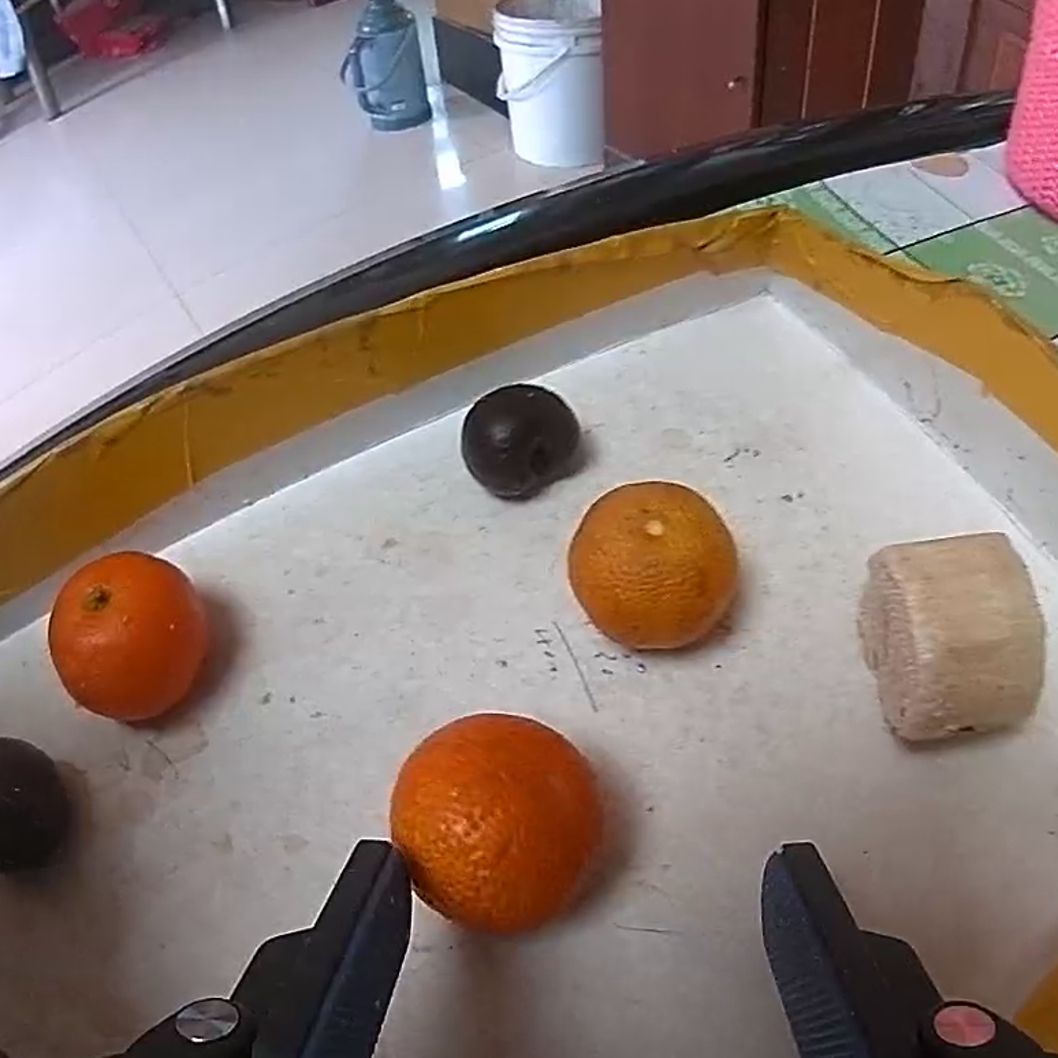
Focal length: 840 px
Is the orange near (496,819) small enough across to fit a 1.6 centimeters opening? no
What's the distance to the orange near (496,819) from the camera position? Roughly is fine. about 0.12 meters
